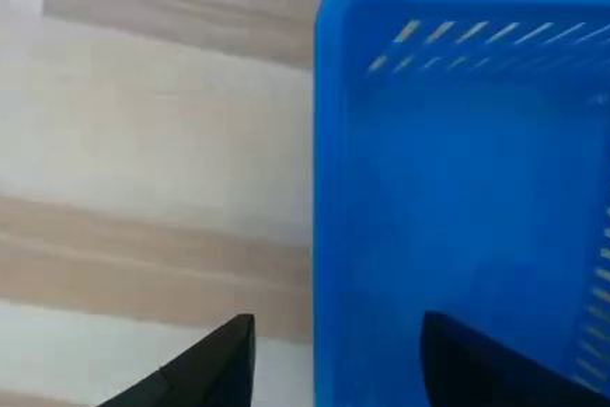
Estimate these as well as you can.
1. How much more forward travel do the fingers need to be level with the blue basket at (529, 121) in mm? Answer in JSON.
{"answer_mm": 55}
2. Sideways, where's the blue basket compared to the fingertips in mm? Answer in JSON. Use signs: + is right.
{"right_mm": 64}
3. To aim the TCP right at the blue basket, is that up or down in the image? Answer in JSON.
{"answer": "up"}
